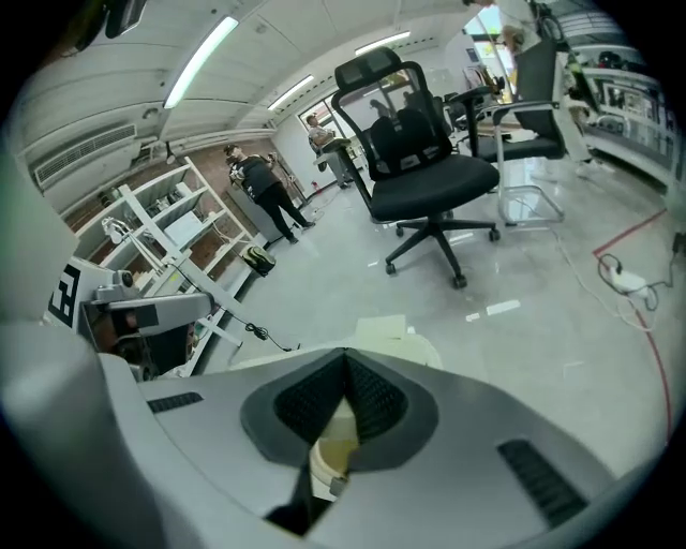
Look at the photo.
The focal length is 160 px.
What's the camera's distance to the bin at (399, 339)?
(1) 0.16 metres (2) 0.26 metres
(2)
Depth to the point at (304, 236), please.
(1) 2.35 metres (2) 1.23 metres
(1)
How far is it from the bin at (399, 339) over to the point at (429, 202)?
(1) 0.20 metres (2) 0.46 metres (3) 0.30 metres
(2)
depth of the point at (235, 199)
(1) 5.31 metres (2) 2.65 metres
(2)
